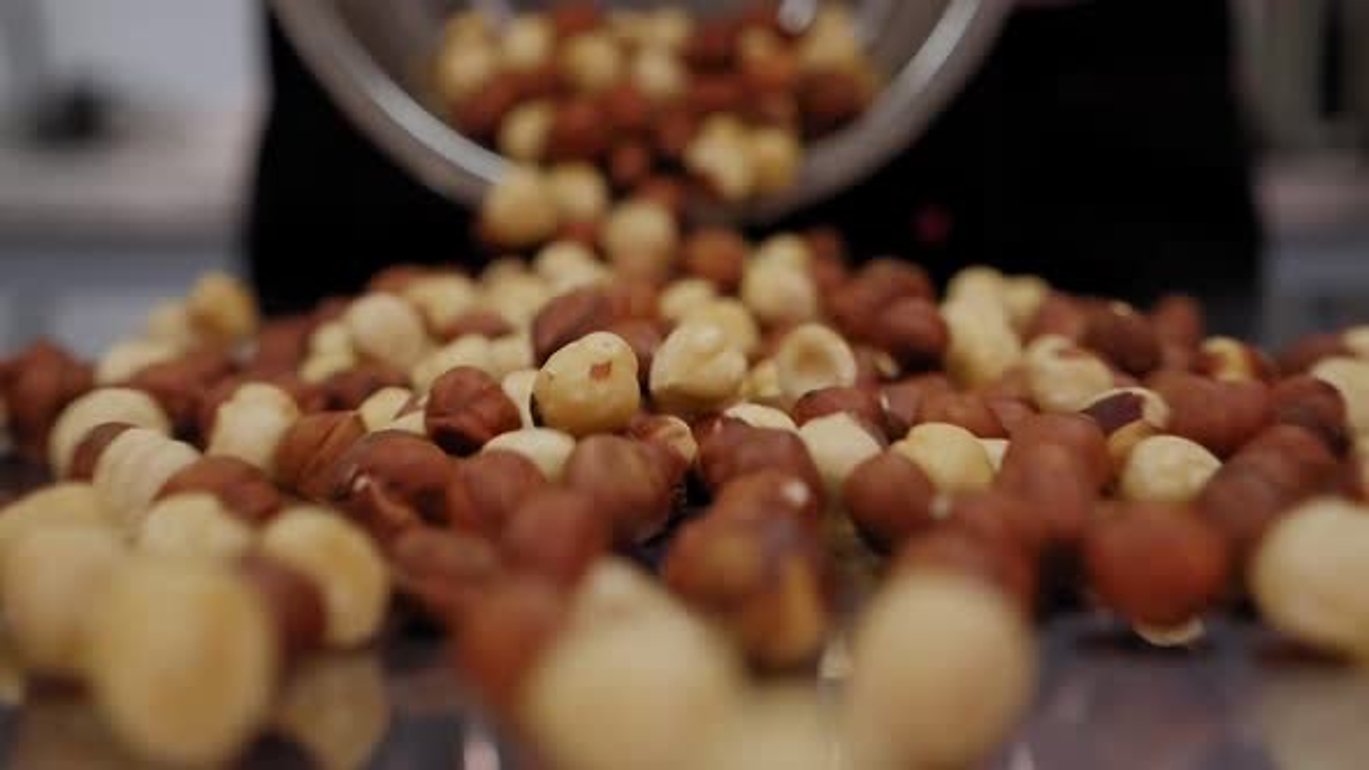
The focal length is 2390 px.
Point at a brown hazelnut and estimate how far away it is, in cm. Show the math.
Location: (755, 585)
Edge pixels: (685, 527), (824, 638)
Span in pixels = sqrt((824 - 685)^2 + (638 - 527)^2) = 178 px
Actual span: about 1.5 cm
Distance from the camera = focal length * actual span / span in pixels = 2390 * 1.5 / 178 = 20.1 cm
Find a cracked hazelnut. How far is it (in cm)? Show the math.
Location: (1156, 562)
Edge pixels: (1084, 543), (1226, 583)
Span in pixels = sqrt((1226 - 1084)^2 + (583 - 543)^2) = 148 px
Actual span: about 1.3 cm
Distance from the camera = focal length * actual span / span in pixels = 2390 * 1.3 / 148 = 21.0 cm
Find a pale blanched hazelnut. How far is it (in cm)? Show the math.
Location: (335, 569)
Edge pixels: (288, 511), (379, 627)
Span in pixels = sqrt((379 - 288)^2 + (627 - 511)^2) = 147 px
Actual span: about 1.3 cm
Distance from the camera = focal length * actual span / span in pixels = 2390 * 1.3 / 147 = 21.1 cm
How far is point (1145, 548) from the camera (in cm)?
20.5
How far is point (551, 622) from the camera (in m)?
0.184
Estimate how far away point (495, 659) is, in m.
0.183
